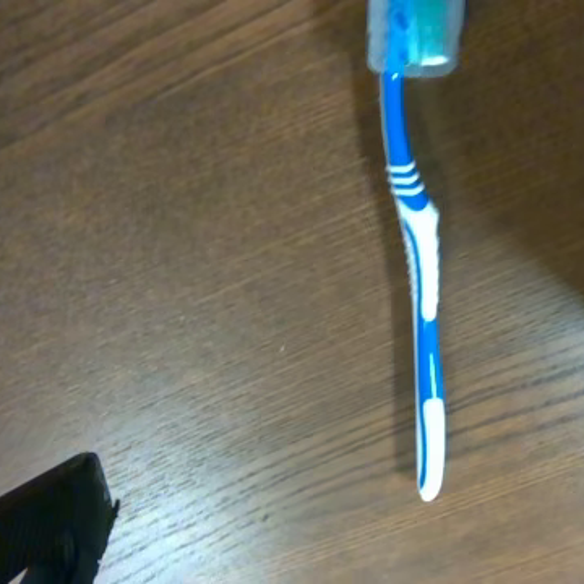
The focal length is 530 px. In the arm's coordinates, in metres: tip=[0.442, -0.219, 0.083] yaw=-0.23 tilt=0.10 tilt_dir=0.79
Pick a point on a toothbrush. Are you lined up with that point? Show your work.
Toothbrush: pixel (414, 41)
Spot straight below the gripper: (350, 297)
Gap right in the image: about 0.017 m
Gap up in the image: about 0.078 m
Image right, in the arm's axes = (cos(yaw), sin(yaw)) = (cos(-0.23), sin(-0.23)) = (0.974, -0.228)
Image up, in the arm's axes = (-sin(yaw), cos(yaw)) = (0.228, 0.974)
Move = gap right * image right + gap up * image up = 0.017 * (0.974, -0.228) + 0.078 * (0.228, 0.974) = (0.034, 0.072) m
Target = tip + move = (0.442, -0.219) + (0.034, 0.072) = (0.476, -0.147) m
Distance to move = sqrt(0.034^2 + 0.072^2) = 0.080 m
Lined up (within 0.02 m)? 0.080 >= 0.02, so no
